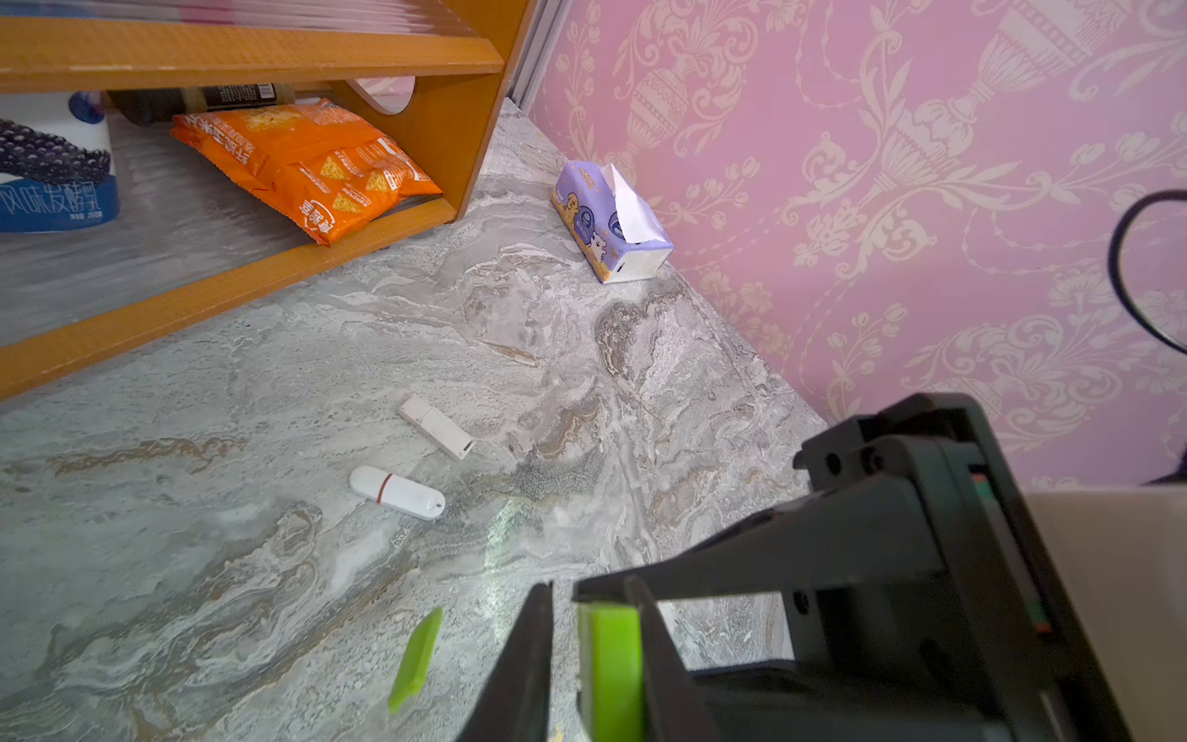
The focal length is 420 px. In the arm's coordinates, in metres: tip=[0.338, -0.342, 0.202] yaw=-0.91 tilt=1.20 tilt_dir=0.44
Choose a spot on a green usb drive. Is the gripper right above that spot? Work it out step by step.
Green usb drive: pixel (609, 666)
Spot straight below the gripper: (424, 664)
Offset right in the image: about -0.009 m (measured in the arm's xy plane; from this camera angle, the point appears right of the landing spot)
Offset up in the image: about -0.013 m
Image right, in the arm's axes = (cos(yaw), sin(yaw)) = (cos(-0.91), sin(-0.91)) = (0.614, -0.790)
Image up, in the arm's axes = (-sin(yaw), cos(yaw)) = (0.790, 0.614)
Move = offset right * image right + offset up * image up = -0.009 * (0.614, -0.790) + (-0.013) * (0.790, 0.614) = (-0.016, -0.001) m
Goal = tip + move = (0.338, -0.342) + (-0.016, -0.001) = (0.322, -0.343) m
Distance to move = sqrt((-0.016)^2 + (-0.001)^2) = 0.016 m
Lined up (within 0.02 m)? 0.016 < 0.02, so yes
